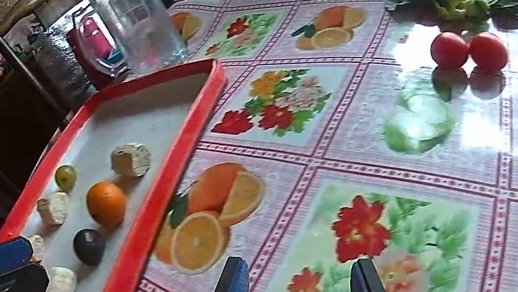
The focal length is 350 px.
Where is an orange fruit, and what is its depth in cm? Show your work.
Pixel: (200, 238)
Opposite edges: (175, 267), (219, 219)
Size in the image = √((219 − 175)² + (267 − 219)²) = 65 px
Physical size ≈ 4.3 cm
Depth = focal length × physical size / size in the image = 350 × 4.3 / 65 = 23.2 cm
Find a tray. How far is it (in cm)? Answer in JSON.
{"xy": [162, 111], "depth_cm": 34.4}
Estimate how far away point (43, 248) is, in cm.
25.5
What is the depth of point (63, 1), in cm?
66.6
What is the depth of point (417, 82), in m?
0.26
